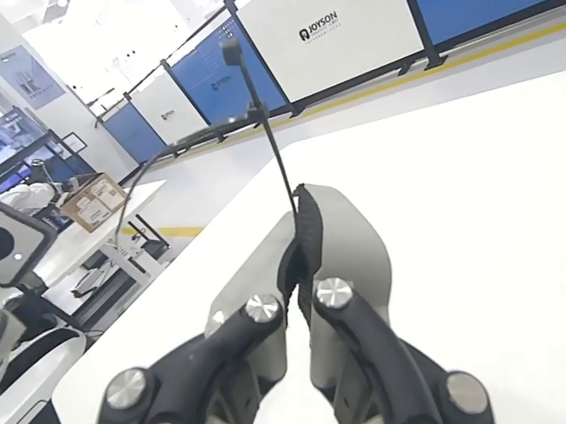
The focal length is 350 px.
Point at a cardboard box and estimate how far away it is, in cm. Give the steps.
Position in the image: (98, 196)
Endpoints: (74, 220), (114, 182)
Size in the image = √((114 - 74)² + (220 - 182)²) = 55 px
Physical size ≈ 24.2 cm
Distance from the camera = focal length · physical size / size in the image = 350 · 24.2 / 55 = 154.0 cm
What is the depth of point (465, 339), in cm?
22.8
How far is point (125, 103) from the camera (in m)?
4.146
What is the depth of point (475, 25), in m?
2.048
